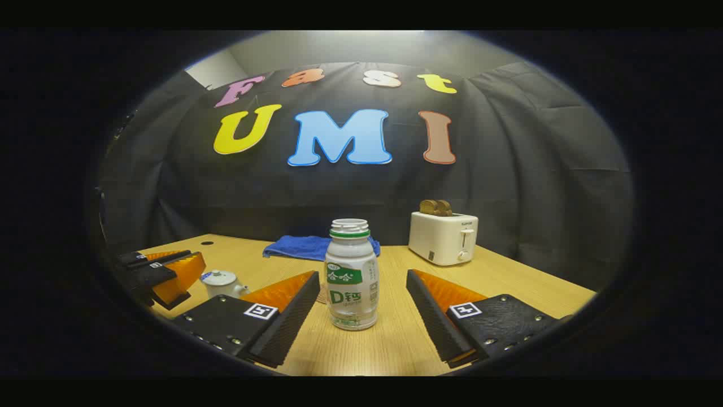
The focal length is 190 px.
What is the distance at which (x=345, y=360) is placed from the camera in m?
0.141

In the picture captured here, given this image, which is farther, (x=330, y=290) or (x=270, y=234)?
(x=270, y=234)

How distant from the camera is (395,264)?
44.6 cm

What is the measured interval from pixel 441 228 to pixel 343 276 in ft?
0.973

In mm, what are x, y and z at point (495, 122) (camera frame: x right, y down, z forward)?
(630, -507, 554)

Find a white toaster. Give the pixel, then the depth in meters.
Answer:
[442, 238], 0.388 meters

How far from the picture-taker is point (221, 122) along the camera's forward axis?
625 millimetres

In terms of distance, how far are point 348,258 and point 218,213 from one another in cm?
80.4

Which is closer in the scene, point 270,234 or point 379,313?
point 379,313

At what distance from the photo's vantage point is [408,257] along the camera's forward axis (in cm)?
50.0

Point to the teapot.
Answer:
(221, 282)

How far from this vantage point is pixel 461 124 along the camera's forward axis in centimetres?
57.2

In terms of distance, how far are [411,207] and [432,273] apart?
1.007 ft

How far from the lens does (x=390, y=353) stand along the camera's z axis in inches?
5.94

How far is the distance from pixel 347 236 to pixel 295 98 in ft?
2.543

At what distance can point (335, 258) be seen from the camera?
0.178 meters

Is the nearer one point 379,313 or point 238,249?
point 379,313

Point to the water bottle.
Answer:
(351,275)

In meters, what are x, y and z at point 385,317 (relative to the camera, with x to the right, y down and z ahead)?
(0.040, 0.152, 0.226)

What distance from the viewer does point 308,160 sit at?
61.5cm
